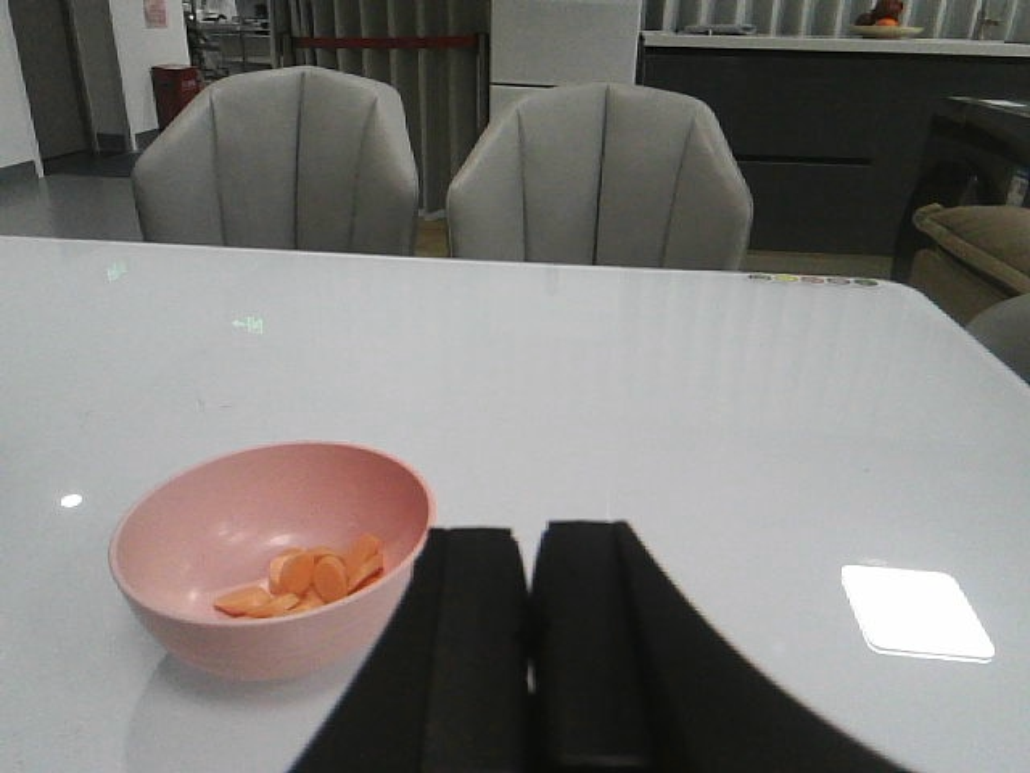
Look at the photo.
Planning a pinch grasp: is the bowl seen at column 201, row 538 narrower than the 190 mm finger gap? Yes.
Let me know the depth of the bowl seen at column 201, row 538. It's about 38.7 cm away.
